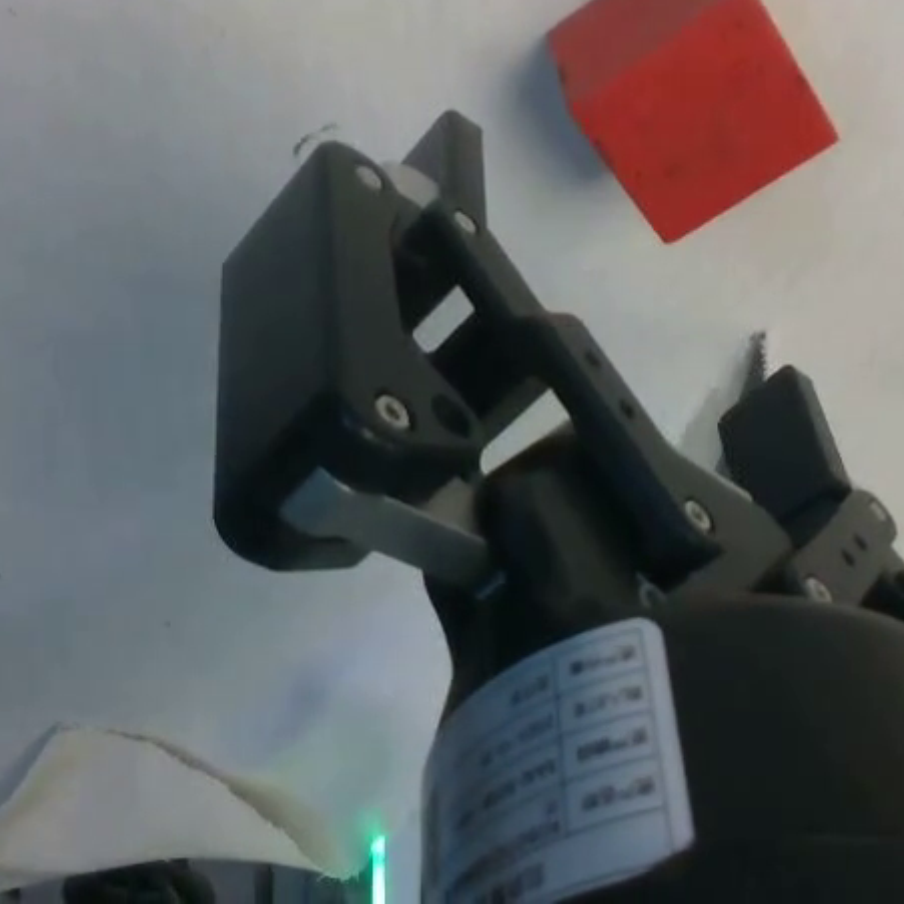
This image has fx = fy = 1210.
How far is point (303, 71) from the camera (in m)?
0.34
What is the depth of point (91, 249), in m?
0.37
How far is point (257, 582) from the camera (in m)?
0.46
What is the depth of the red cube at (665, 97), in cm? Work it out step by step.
True span ≈ 4.8 cm
Endpoints: (594, 142), (776, 29)
Span in the image = sqrt((776 - 594)^2 + (142 - 29)^2) = 214 px
Distance = focal length * true span / span in the image = 1210 * 4.8 / 214 = 27.1 cm
